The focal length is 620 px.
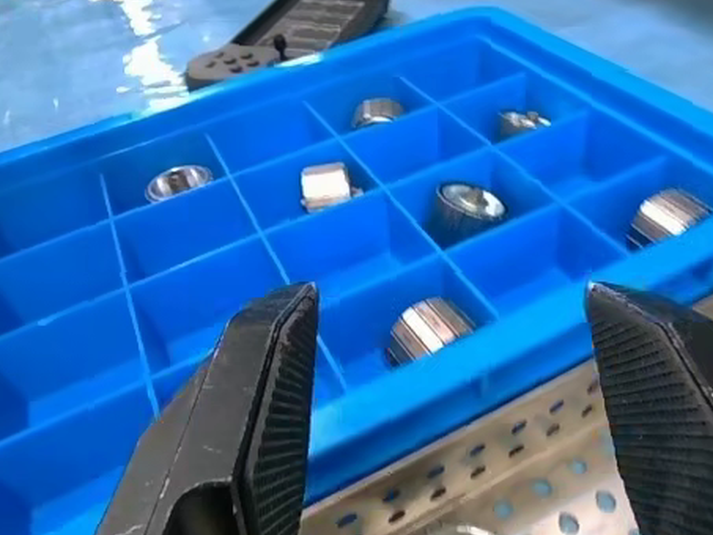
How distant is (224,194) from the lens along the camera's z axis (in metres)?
0.289

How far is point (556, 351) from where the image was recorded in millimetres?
181

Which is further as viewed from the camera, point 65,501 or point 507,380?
point 65,501

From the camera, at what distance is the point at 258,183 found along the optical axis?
0.964 feet

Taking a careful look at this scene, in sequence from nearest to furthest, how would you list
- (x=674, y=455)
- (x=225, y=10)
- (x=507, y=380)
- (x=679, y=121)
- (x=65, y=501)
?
(x=674, y=455), (x=507, y=380), (x=65, y=501), (x=679, y=121), (x=225, y=10)

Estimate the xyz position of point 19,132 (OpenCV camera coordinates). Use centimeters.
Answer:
(-24.6, -9.9, 46.0)

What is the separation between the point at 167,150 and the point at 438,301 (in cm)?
17.7

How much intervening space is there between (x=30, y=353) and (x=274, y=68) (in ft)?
0.602

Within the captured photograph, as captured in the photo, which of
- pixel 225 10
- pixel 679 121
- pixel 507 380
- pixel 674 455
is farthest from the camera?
pixel 225 10

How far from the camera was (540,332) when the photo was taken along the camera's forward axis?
17.6 centimetres

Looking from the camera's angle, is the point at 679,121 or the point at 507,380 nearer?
the point at 507,380

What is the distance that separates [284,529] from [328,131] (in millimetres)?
262

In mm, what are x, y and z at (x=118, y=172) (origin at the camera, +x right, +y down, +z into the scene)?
(-118, -48, 314)

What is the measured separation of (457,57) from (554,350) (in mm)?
228

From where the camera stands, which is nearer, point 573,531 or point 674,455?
point 674,455

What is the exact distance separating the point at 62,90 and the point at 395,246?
37.2 cm

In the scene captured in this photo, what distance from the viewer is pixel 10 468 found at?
0.653 feet

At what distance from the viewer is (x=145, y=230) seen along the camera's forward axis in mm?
280

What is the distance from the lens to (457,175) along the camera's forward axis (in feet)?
0.907

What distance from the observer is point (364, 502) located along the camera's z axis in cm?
17.4

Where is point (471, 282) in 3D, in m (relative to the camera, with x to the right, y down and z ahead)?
(0.045, 0.006, 0.241)

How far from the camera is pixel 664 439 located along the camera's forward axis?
2.98 inches

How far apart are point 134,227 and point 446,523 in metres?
0.179
